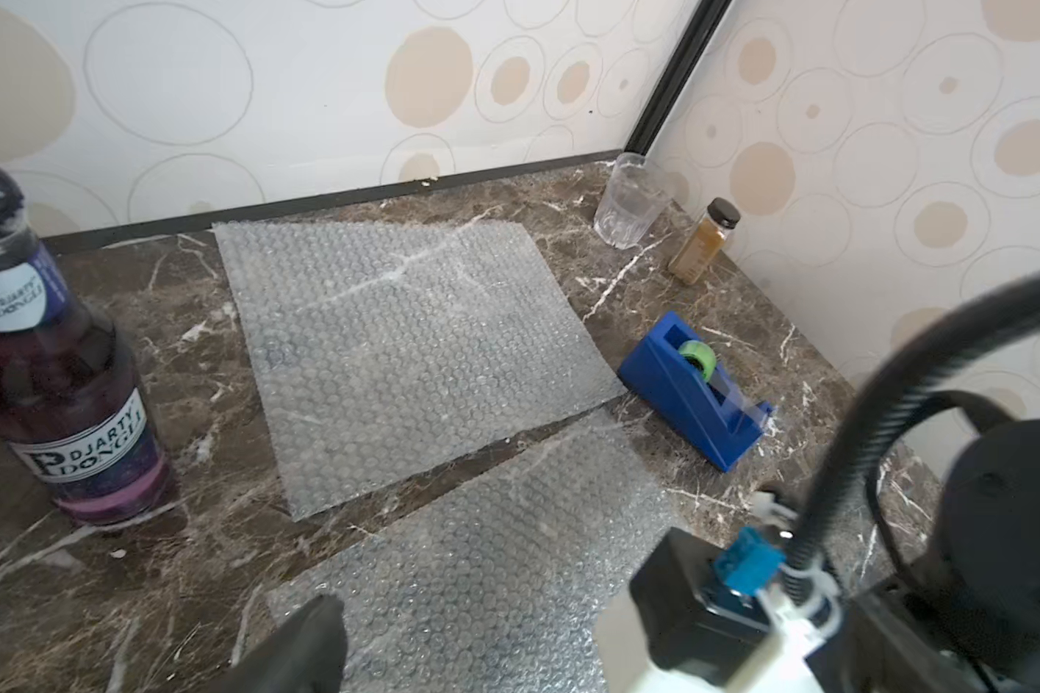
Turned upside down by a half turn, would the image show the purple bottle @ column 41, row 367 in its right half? yes
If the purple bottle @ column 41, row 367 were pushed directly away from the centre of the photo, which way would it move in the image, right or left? left
